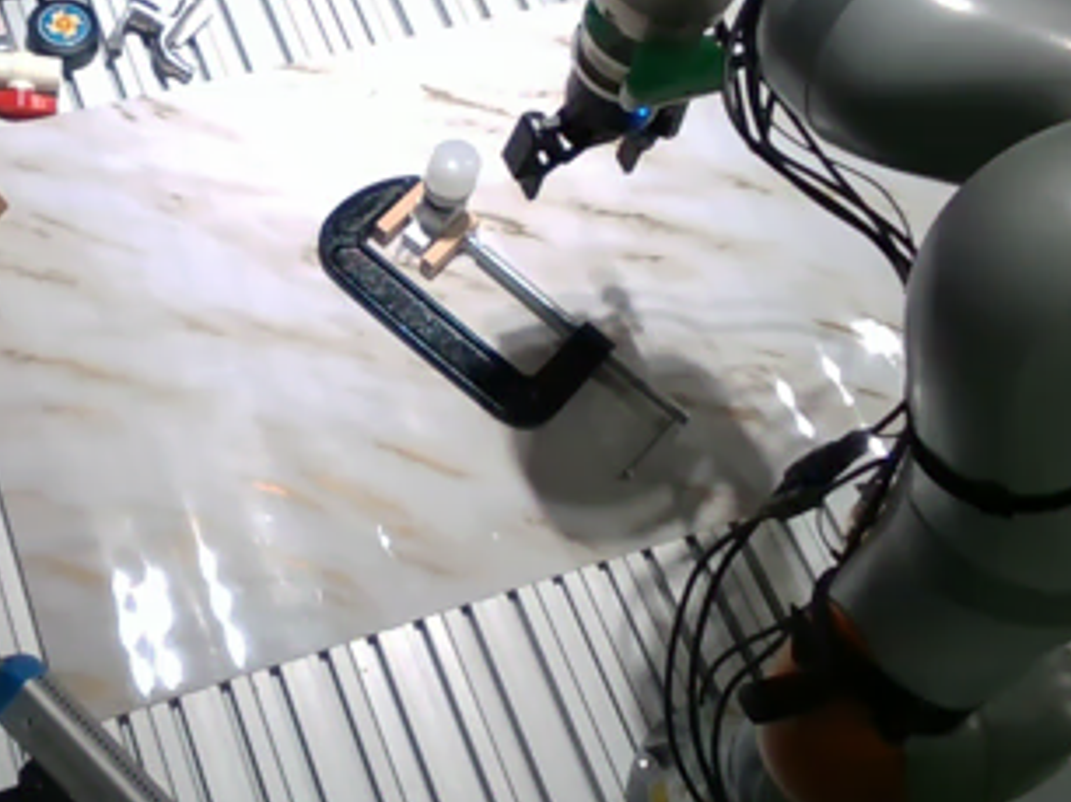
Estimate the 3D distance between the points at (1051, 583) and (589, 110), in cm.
51.8
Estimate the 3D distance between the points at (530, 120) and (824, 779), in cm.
54.0
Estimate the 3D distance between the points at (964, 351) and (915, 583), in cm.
20.2
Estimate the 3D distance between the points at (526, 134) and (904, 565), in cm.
48.6
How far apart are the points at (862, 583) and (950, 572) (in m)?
0.07
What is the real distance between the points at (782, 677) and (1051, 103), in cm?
37.5
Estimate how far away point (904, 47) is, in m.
0.82
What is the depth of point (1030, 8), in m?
0.81
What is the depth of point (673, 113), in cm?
127.3
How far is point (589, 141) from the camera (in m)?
1.25
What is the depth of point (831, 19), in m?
0.85
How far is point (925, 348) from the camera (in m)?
0.76
